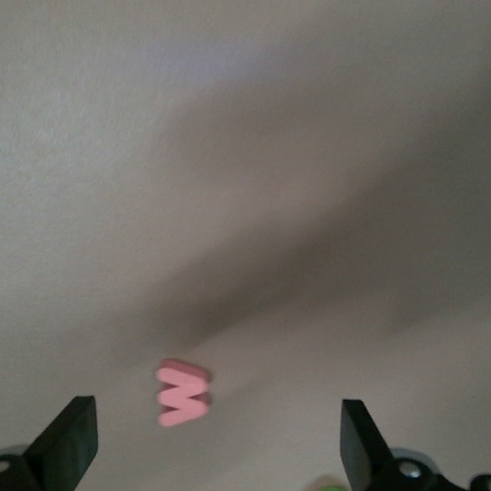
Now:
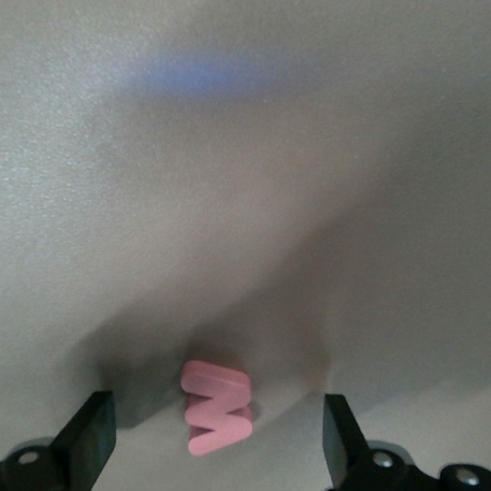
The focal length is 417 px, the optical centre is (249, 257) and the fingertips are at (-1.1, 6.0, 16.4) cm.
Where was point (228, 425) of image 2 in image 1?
[190, 406]
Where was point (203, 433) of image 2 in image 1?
[171, 411]
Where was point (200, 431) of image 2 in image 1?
[168, 409]
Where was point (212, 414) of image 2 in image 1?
[179, 397]
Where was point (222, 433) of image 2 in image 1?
[186, 411]
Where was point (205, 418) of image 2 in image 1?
[173, 400]
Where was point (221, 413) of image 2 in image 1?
[186, 397]
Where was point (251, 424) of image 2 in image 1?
[207, 406]
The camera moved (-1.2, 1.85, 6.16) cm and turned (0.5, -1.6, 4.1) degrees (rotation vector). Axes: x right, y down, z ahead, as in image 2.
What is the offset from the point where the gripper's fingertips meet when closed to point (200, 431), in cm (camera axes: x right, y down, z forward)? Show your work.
Same point in image 1: (168, 409)
Lens distortion: small, but there's too little parallax to triangulate reliably
Estimated depth ≈ 15.2 cm
Right of the camera = (x − centre x) × depth / focal length = (200 − 249) × 15.2 / 417 = -1.8 cm
Down from the camera = (y − centre y) × depth / focal length = (431 − 257) × 15.2 / 417 = 6.3 cm
Offset = (right, down, depth) − fingertips = (-1.8, 6.3, 15.2) − (-1.1, 6.0, 16.4) = (-0.7, 0.3, -1.2) cm
Between the fingers? yes
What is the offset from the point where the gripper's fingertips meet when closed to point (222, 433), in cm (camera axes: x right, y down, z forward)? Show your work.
Same point in image 1: (186, 411)
Lens distortion: small
With the camera's turn undone = (186, 411) rotated by (-0.5, 1.6, -4.1) degrees = (209, 418)
Parallax in y = 418 − 433 = -15 px
Pixels from centre = 418 − 257 = 161 px
Depth = (focal length × move down − pixels from centre × move ahead) / parallax = (417 × 1.85 − 161 × 6.16) / (-15) = (771.45 − 991.76) / (-15) = -220.31 / (-15) = 14.7 cm
Right of the camera = (x − centre x) × depth / focal length = (222 − 249) × 14.7 / 417 = -1.0 cm
Down from the camera = (y − centre y) × depth / focal length = (433 − 257) × 14.7 / 417 = 6.2 cm
Offset = (right, down, depth) − fingertips = (-1.0, 6.2, 14.7) − (-1.1, 6.0, 16.4) = (0.1, 0.2, -1.7) cm
Between the fingers? yes
